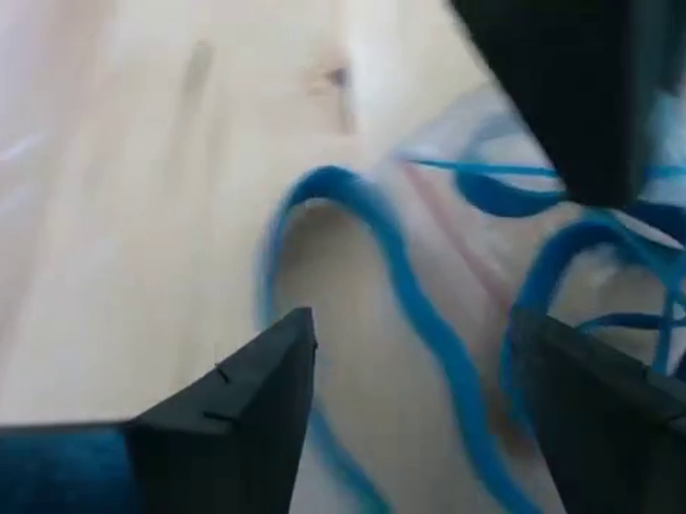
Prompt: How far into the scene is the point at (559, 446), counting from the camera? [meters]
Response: about 0.080 meters

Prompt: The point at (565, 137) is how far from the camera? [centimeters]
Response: about 7.3 centimeters

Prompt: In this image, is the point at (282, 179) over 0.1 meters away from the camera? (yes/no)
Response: yes

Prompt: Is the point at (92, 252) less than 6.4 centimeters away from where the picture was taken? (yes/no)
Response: no

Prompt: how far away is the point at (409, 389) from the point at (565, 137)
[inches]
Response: about 3.0 inches

